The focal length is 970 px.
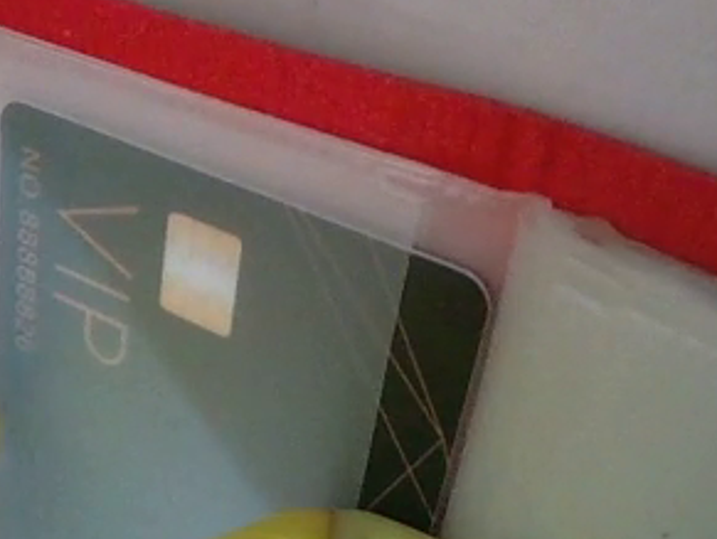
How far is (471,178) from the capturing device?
0.08m

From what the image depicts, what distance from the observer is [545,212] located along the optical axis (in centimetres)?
7.4

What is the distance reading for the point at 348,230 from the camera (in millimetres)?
81

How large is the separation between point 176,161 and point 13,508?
5.8 cm

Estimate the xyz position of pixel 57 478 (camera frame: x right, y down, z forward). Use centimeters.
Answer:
(-3.5, 2.4, 11.3)

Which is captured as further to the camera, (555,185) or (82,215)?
(82,215)

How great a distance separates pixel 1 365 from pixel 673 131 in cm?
7.9

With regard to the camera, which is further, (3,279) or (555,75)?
(3,279)

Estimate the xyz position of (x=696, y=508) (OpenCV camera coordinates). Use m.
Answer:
(0.025, 0.018, 0.074)

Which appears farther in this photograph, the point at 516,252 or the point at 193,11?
the point at 193,11

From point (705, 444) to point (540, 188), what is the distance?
2.2cm

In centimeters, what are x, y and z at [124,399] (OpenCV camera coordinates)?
(-2.5, 1.4, 10.2)

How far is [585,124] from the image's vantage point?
7.5cm

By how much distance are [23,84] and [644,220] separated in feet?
0.20

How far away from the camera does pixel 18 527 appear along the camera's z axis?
121 millimetres

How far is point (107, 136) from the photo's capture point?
9.1cm

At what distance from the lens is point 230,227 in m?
0.09

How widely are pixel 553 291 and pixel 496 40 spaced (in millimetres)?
21

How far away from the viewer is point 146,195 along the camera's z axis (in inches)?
3.59

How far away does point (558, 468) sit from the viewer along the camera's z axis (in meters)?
0.08

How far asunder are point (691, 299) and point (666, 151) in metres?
0.01
